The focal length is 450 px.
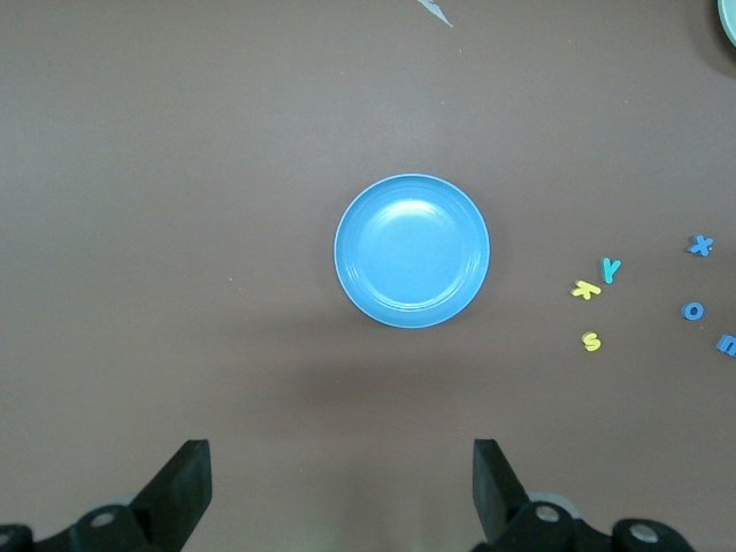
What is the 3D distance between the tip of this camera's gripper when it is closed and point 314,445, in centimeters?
50.6

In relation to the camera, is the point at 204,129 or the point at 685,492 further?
the point at 685,492

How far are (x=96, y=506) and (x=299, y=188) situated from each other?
0.556 m

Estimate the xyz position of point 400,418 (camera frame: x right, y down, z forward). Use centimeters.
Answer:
(4.1, 19.3, 62.7)

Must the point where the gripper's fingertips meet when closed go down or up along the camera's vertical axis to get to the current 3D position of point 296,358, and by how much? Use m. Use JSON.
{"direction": "down", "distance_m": 0.044}

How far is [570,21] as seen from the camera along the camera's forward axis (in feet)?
1.799

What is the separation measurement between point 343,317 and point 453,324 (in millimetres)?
150

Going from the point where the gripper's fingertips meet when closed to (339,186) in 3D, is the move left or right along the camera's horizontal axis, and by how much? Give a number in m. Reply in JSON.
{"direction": "left", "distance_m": 0.031}

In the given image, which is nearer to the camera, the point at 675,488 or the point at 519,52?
the point at 519,52

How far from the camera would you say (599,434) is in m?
0.630

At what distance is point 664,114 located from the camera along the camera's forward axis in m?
0.564

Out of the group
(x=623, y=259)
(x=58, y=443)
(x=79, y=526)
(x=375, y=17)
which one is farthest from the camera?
(x=58, y=443)

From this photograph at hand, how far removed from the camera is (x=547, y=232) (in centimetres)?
58.8

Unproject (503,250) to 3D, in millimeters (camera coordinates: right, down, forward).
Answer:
(175, -41, 591)

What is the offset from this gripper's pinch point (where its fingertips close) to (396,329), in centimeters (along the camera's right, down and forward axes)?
(4.4, 0.4, 44.4)

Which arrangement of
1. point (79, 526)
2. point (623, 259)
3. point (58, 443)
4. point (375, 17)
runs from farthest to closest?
point (58, 443) > point (623, 259) > point (375, 17) > point (79, 526)

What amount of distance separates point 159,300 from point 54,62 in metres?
0.326

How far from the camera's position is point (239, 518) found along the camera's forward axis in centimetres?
65.4

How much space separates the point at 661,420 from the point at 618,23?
21.02 inches

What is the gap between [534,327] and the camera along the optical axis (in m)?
0.607

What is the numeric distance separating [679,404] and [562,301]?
22.8 cm

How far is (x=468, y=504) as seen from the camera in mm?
645

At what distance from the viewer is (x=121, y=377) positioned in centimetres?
62.2

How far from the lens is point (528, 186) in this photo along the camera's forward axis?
1.899 ft

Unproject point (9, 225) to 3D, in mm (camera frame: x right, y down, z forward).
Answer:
(-484, -74, 591)

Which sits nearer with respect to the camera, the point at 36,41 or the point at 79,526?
the point at 79,526

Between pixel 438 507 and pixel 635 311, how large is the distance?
0.393m
